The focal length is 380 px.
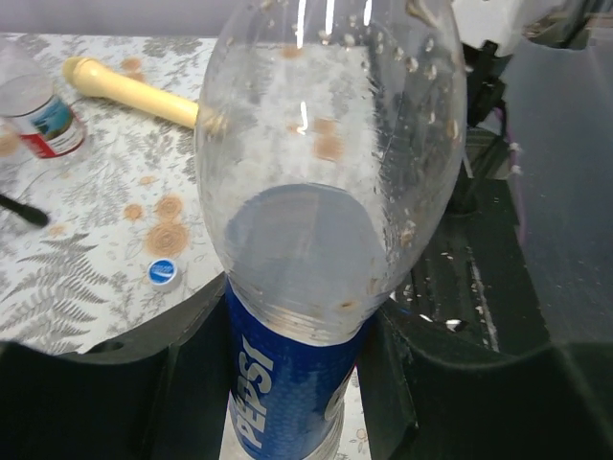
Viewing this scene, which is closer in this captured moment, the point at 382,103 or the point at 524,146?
the point at 382,103

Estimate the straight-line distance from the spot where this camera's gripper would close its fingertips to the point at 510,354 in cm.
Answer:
28.5

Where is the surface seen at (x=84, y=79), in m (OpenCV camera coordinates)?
(-0.276, -0.199, 0.478)

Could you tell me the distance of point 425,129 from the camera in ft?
0.234

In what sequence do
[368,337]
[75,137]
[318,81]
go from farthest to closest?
1. [75,137]
2. [368,337]
3. [318,81]

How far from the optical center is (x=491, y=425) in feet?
0.148

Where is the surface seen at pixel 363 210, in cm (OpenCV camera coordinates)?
(1.2, -0.4, 7.2)

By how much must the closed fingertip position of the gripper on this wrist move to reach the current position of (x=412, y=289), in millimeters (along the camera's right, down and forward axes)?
(114, 38, 225)

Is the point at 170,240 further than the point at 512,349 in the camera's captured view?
Yes

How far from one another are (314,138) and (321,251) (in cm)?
2.2

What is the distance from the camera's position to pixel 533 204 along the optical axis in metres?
0.430

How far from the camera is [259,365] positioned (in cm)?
10.1

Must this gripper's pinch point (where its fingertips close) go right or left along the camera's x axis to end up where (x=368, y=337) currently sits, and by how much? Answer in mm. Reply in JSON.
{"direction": "right", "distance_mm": 21}

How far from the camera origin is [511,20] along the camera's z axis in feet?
0.998

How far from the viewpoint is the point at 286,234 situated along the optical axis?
73 millimetres

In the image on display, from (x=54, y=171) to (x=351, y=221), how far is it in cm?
48.4

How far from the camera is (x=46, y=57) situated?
22.09 inches

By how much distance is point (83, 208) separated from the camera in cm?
41.5

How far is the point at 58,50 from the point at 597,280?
775 millimetres

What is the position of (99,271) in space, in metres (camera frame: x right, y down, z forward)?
(-0.201, 0.038, 0.375)

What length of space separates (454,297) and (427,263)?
4.3 cm

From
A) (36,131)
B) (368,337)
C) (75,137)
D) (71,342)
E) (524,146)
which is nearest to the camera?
(368,337)

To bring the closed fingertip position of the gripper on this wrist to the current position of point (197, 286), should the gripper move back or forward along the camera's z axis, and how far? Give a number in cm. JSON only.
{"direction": "forward", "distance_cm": 21.8}

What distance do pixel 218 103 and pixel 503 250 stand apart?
39.9 centimetres

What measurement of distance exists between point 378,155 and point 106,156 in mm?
466

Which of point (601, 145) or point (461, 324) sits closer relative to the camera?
point (461, 324)

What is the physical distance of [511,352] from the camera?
1.111 ft
